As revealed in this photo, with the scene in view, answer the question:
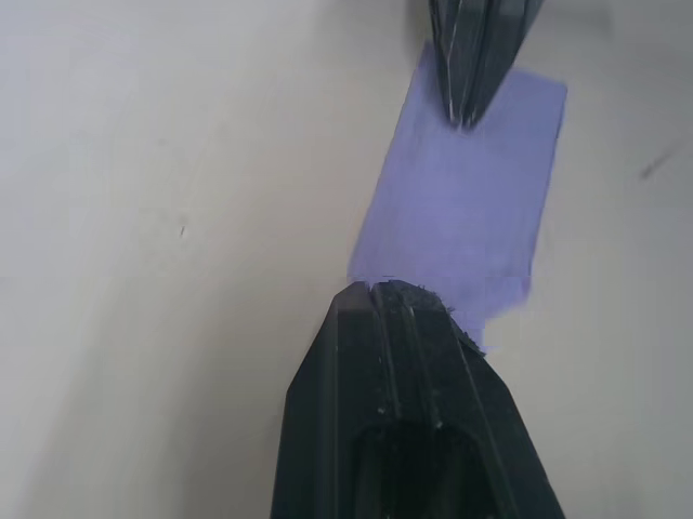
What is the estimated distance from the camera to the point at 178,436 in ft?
0.31

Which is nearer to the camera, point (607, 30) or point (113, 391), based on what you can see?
point (113, 391)

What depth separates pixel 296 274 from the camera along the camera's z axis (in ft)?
0.36

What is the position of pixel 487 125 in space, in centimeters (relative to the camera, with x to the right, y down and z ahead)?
(4.1, -3.9, 12.4)

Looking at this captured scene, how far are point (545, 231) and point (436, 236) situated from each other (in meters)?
0.03

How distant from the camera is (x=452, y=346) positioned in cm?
6.6

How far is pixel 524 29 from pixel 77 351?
14.2cm

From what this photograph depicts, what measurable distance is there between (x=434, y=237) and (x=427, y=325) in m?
0.04

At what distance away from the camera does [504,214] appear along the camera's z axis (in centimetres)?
11.2

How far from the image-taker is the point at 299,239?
11.3 centimetres

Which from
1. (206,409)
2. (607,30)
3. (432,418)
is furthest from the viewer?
(607,30)

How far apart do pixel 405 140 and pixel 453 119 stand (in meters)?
0.01

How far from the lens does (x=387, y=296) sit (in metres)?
0.08

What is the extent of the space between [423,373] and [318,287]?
1.99 inches

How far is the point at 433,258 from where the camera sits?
4.13 inches

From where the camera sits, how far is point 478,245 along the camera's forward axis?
0.11 metres

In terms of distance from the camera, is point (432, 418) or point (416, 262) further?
point (416, 262)

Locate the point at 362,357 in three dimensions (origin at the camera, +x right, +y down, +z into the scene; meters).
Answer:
(0.002, 0.014, 0.062)

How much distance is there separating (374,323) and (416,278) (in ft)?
0.12

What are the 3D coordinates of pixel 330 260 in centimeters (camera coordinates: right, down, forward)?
(-0.4, 0.0, 11.0)

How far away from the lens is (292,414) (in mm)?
64

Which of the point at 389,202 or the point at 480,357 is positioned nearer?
the point at 480,357

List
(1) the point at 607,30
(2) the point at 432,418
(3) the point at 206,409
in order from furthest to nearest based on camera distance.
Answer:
(1) the point at 607,30 > (3) the point at 206,409 > (2) the point at 432,418
